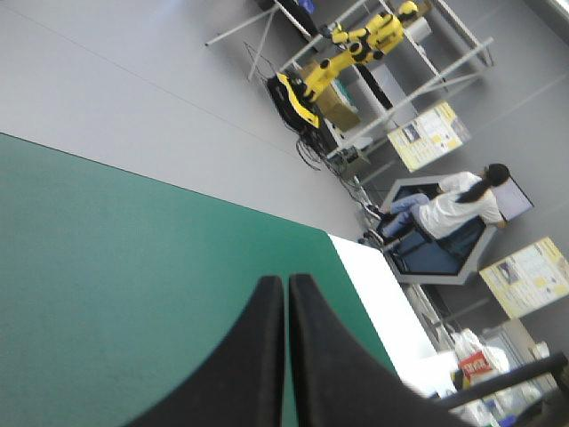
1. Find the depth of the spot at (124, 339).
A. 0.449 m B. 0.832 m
A. 0.449 m
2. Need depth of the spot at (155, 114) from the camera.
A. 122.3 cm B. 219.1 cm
B. 219.1 cm
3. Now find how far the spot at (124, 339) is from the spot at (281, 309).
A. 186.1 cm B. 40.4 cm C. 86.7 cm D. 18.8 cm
B. 40.4 cm
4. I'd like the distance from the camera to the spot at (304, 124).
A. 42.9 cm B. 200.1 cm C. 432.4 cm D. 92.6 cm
C. 432.4 cm
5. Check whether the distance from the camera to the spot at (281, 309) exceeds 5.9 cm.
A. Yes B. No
A. Yes
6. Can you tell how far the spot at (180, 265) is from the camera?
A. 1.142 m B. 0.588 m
B. 0.588 m
